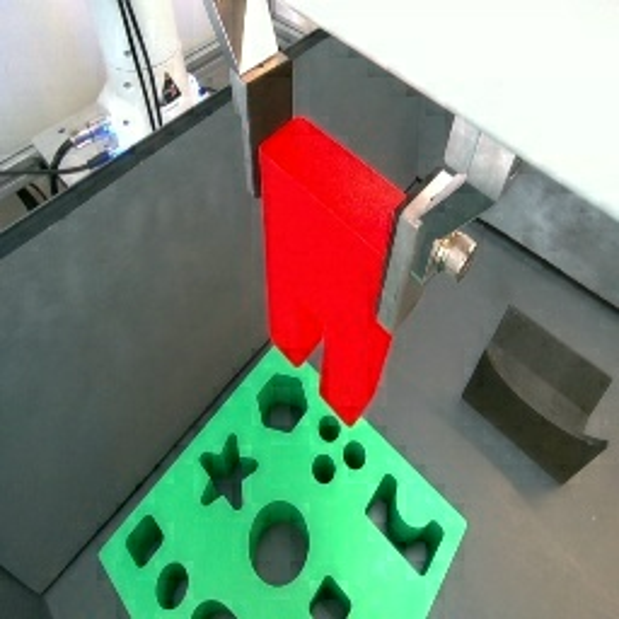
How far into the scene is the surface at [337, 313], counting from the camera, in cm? 16.5 cm
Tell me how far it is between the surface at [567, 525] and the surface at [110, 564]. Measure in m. 0.434 m
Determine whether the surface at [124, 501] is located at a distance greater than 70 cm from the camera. No
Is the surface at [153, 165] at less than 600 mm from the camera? Yes
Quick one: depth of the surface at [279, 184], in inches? 6.0 in
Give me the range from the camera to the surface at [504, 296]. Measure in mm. 519 mm
